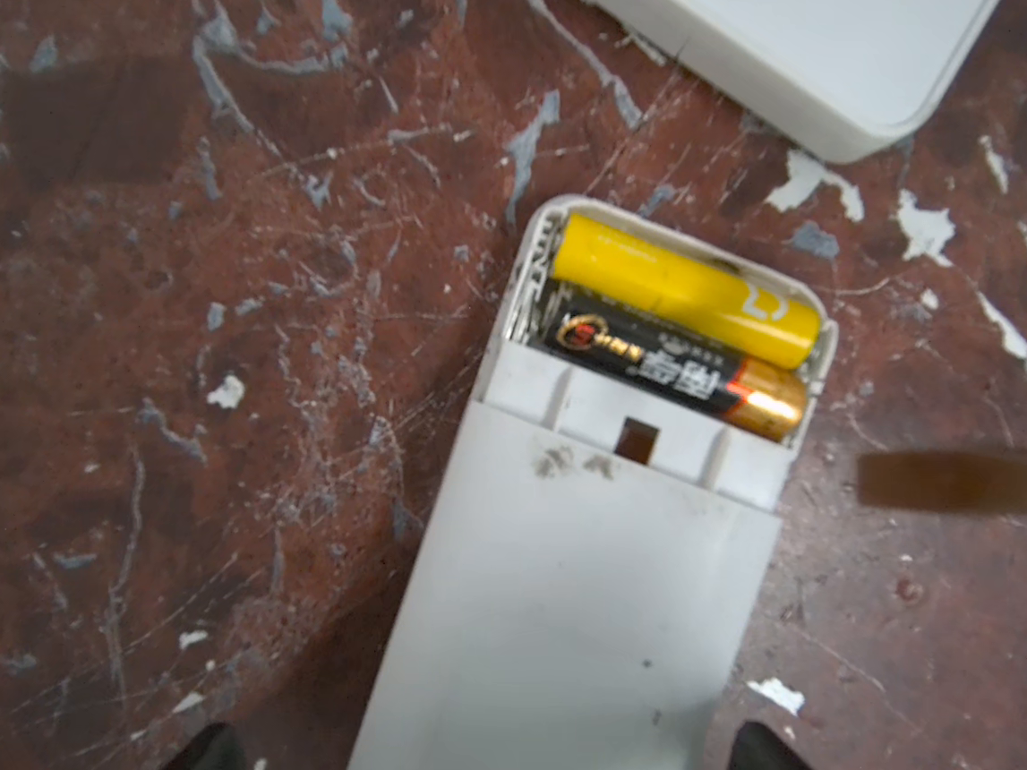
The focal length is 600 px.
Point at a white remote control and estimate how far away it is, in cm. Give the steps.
Pixel: (560, 626)
Edges: (414, 567), (732, 673)
Apparent size = sqrt((732 - 414)^2 + (673 - 567)^2) = 335 px
Actual size: about 5.2 cm
Distance from the camera = focal length * actual size / apparent size = 600 * 5.2 / 335 = 9.3 cm
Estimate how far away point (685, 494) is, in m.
0.092
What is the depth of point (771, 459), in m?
0.095
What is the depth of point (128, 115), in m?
0.103
